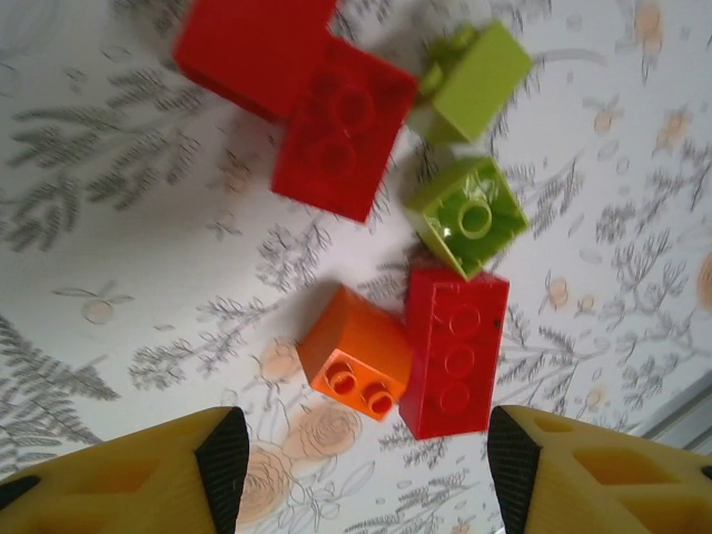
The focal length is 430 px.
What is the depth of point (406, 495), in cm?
20.2
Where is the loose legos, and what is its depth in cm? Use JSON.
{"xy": [467, 211], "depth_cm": 15.4}
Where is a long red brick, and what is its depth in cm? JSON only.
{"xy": [453, 347], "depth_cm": 16.1}
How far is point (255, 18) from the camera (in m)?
0.108
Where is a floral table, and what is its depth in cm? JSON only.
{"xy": [122, 256], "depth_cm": 14.2}
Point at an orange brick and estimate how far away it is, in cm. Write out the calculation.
Position in the image: (354, 354)
Opposite edges: (312, 327), (408, 384)
Span in the image = √((408 − 312)² + (384 − 327)²) = 112 px
Physical span ≈ 4.1 cm
Distance from the camera = focal length × physical span ÷ span in the image = 430 × 4.1 ÷ 112 = 15.7 cm
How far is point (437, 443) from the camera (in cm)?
20.0
